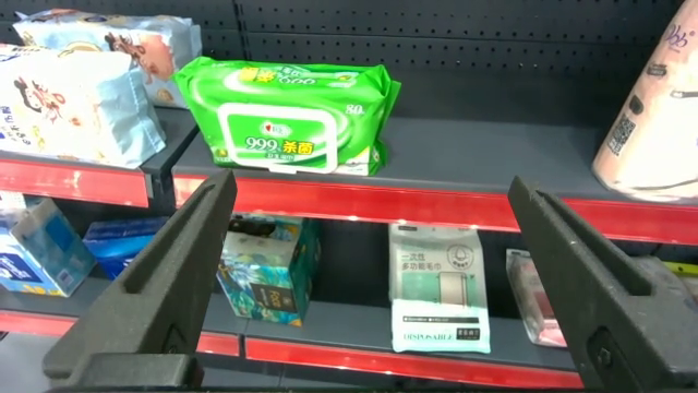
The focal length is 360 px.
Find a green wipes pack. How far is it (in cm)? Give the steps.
Pixel: (291, 118)
Endpoints: (282, 171), (287, 64)
Span in pixels = √((287 - 282)² + (171 - 64)²) = 107 px
Real span ≈ 10.4 cm
Depth = focal length × real span / span in pixels = 360 × 10.4 / 107 = 35.0 cm
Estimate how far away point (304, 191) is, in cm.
38.1
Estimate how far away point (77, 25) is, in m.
0.43
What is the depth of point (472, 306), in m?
0.65
